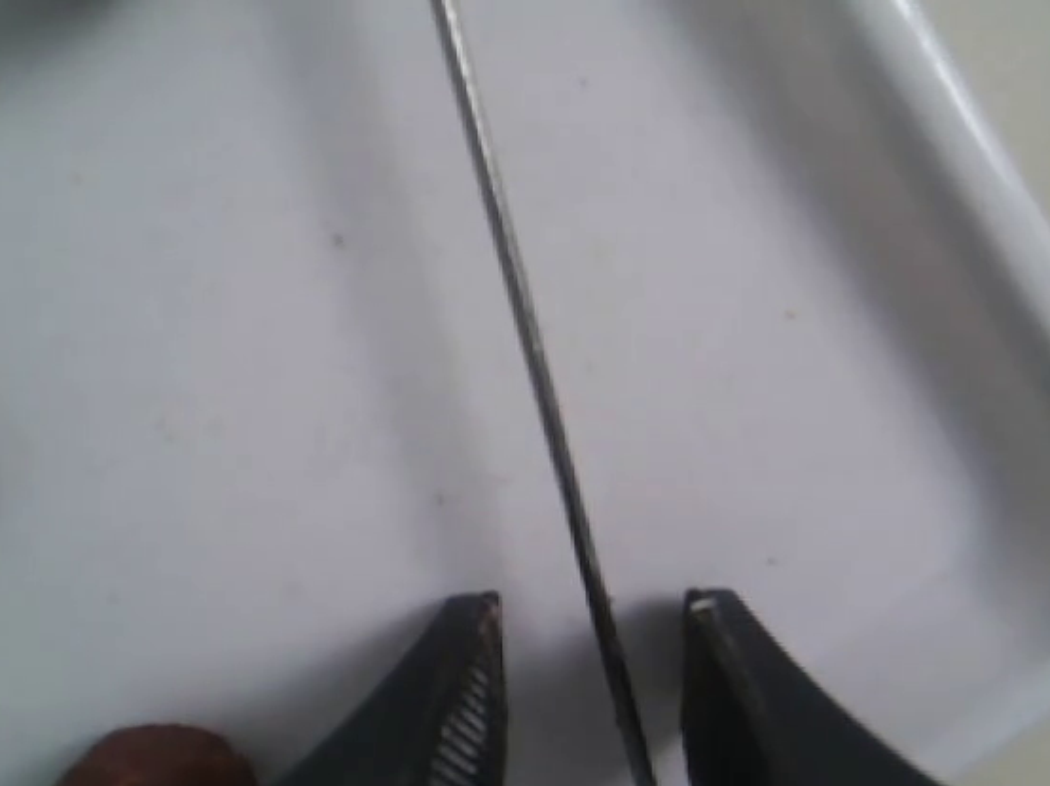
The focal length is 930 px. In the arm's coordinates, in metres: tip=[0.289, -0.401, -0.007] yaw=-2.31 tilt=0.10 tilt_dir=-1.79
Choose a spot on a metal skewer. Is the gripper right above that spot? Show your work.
Metal skewer: pixel (647, 775)
Going straight down, the gripper lands at: (593, 652)
Offset right in the image: about 0.007 m
Offset up in the image: about -0.018 m
Image right, in the arm's axes = (cos(yaw), sin(yaw)) = (cos(-2.31), sin(-2.31)) = (-0.674, -0.739)
Image up, in the arm's axes = (-sin(yaw), cos(yaw)) = (0.739, -0.674)
Move = offset right * image right + offset up * image up = 0.007 * (-0.674, -0.739) + (-0.018) * (0.739, -0.674) = (-0.018, 0.007) m
Target = tip + move = (0.289, -0.401) + (-0.018, 0.007) = (0.271, -0.394) m
Length of the move = sqrt((-0.018)^2 + 0.007^2) = 0.019 m
Lined up (within 0.02 m)? 0.019 < 0.02, so yes
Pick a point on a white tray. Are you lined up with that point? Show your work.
White tray: pixel (853, 396)
Going straight down, the gripper lands at: (593, 652)
Offset right in the image: about 0.031 m
Offset up in the image: about 0.034 m
Image right, in the arm's axes = (cos(yaw), sin(yaw)) = (cos(-2.31), sin(-2.31)) = (-0.674, -0.739)
Image up, in the arm's axes = (-sin(yaw), cos(yaw)) = (0.739, -0.674)
Move = offset right * image right + offset up * image up = 0.031 * (-0.674, -0.739) + 0.034 * (0.739, -0.674) = (0.004, -0.046) m
Target = tip + move = (0.289, -0.401) + (0.004, -0.046) = (0.293, -0.447) m
Length of the move = sqrt(0.004^2 + (-0.046)^2) = 0.046 m
Lined up (within 0.02 m)? 0.046 >= 0.02, so no
